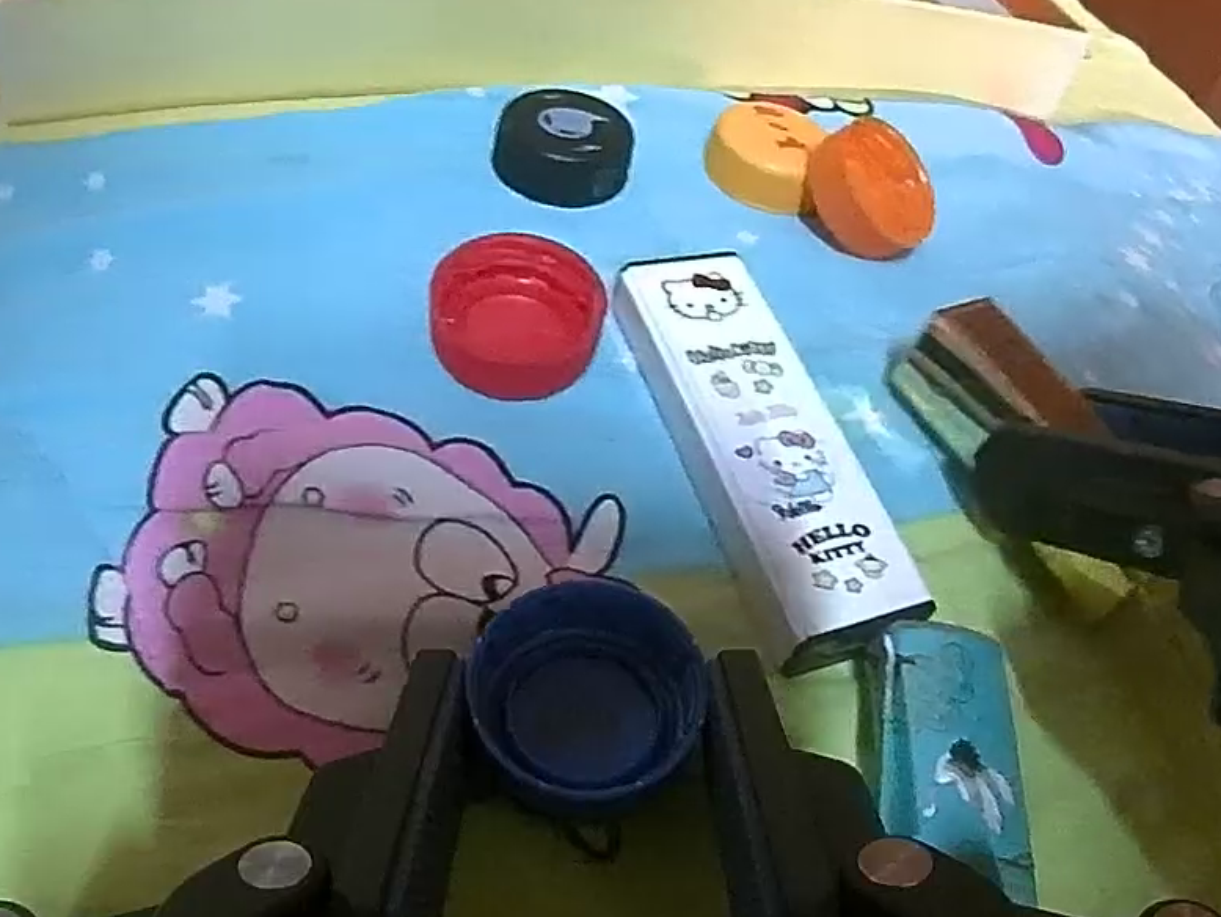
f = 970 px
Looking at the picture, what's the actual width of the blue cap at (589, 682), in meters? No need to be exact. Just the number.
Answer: 0.03
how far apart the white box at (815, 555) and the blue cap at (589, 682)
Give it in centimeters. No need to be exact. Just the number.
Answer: 4
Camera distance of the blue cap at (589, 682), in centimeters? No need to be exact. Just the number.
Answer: 12
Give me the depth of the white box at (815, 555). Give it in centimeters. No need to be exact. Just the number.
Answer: 14
